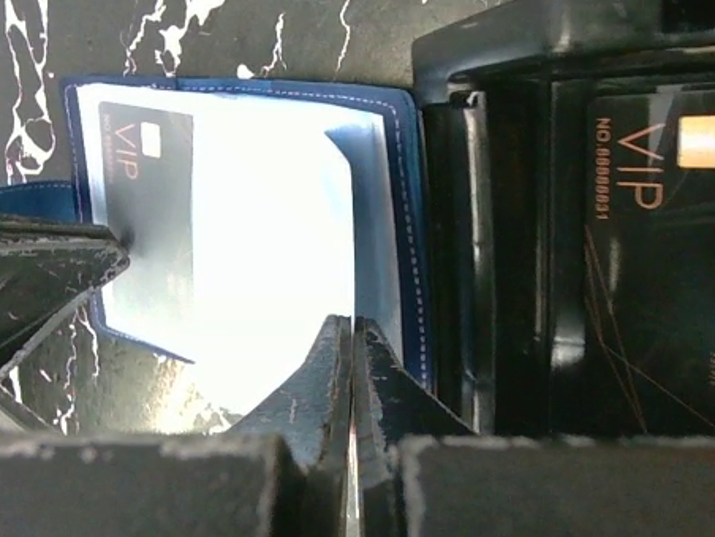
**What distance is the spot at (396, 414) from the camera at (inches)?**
about 3.5 inches

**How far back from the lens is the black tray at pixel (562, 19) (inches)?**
about 3.3 inches

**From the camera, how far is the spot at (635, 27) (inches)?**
about 3.1 inches

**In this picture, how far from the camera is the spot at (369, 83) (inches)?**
about 7.0 inches

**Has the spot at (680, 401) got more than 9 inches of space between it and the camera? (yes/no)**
no

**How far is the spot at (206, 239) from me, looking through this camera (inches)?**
about 8.0 inches

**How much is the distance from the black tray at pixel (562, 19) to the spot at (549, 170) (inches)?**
about 3.0 inches

